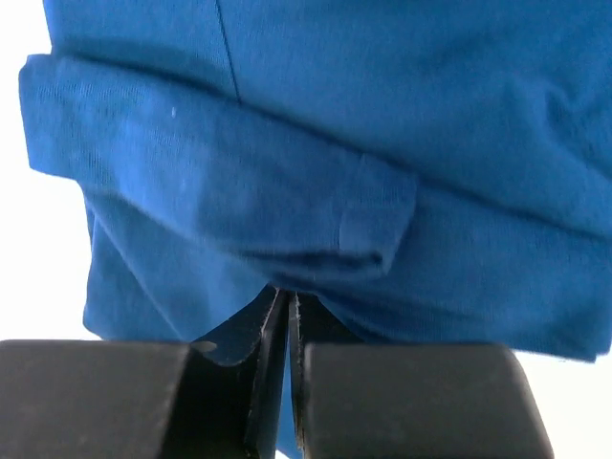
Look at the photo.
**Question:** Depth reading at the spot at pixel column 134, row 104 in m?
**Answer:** Roughly 0.126 metres from the viewpoint.

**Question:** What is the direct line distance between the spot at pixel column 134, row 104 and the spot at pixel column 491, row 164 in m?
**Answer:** It comes to 0.116 metres.

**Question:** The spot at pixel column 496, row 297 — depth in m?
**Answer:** 0.116 metres.

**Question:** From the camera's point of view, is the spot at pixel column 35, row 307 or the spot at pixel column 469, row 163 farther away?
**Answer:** The spot at pixel column 35, row 307 is further away.

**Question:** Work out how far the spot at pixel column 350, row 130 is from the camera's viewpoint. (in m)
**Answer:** It's 0.113 metres away.

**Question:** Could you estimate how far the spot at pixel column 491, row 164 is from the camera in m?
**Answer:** That's 0.106 metres.

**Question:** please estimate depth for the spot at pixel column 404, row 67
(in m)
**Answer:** Looks like 0.103 metres.

